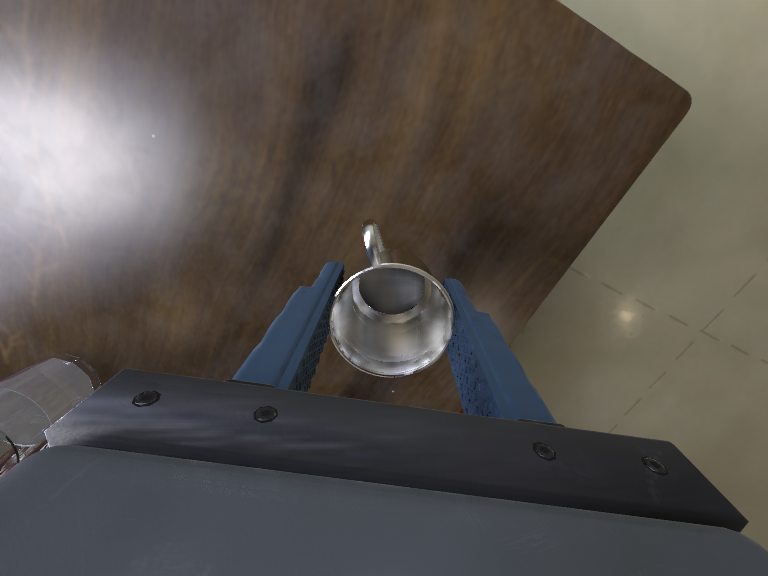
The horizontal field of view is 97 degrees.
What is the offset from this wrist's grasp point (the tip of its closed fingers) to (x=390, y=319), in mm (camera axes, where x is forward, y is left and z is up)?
(11, 0, -20)

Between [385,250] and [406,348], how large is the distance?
57 mm

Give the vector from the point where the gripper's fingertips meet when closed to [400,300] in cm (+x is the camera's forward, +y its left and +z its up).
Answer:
(0.9, -0.6, -0.8)

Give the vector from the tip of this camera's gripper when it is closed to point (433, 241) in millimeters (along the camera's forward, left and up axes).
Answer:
(101, -41, 43)

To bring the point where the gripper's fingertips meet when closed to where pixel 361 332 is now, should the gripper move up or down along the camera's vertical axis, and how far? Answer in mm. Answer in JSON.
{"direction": "down", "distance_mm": 26}

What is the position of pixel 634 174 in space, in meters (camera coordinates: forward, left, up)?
(0.284, -0.211, 0.095)

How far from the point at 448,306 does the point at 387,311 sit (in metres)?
0.07

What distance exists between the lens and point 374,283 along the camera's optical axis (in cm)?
21.4

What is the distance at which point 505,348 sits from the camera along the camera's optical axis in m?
0.13

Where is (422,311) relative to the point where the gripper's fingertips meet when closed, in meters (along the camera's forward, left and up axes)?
(0.004, -0.020, -0.014)

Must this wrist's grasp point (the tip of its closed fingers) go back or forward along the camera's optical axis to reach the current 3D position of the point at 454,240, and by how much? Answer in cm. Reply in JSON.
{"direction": "forward", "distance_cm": 10.0}

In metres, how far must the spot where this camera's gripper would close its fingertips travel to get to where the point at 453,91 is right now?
0.17

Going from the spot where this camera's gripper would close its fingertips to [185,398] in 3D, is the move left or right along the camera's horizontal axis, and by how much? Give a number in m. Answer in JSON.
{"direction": "left", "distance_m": 0.046}

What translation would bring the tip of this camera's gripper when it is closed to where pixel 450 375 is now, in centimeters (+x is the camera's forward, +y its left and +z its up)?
(15.3, -6.7, -9.3)

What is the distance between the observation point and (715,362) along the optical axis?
0.85 metres

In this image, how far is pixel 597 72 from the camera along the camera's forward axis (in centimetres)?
25.8

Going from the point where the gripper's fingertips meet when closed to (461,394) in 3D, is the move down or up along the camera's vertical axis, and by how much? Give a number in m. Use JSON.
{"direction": "down", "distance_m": 0.042}

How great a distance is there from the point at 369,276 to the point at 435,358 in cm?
7.0

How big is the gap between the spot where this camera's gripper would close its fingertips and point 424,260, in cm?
11.5

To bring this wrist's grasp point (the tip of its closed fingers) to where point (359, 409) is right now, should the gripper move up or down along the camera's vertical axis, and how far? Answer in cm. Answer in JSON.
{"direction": "down", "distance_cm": 2.6}
